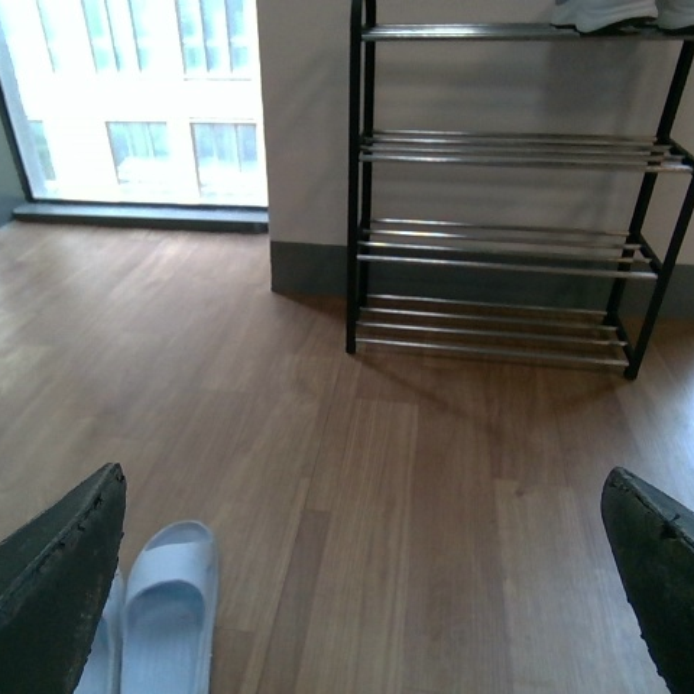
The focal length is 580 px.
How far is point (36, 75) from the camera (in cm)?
163.9
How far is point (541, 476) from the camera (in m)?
0.79
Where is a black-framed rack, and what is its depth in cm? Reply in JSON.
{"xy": [401, 318], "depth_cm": 116.7}
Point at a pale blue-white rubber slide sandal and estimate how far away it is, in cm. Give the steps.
Location: (169, 606)
Edges: (125, 606), (216, 609)
Span in pixels = sqrt((216 - 125)^2 + (609 - 606)^2) = 91 px
True span ≈ 9.4 cm
Depth = focal length * true span / span in pixels = 580 * 9.4 / 91 = 59.9 cm
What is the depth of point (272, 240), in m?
1.22
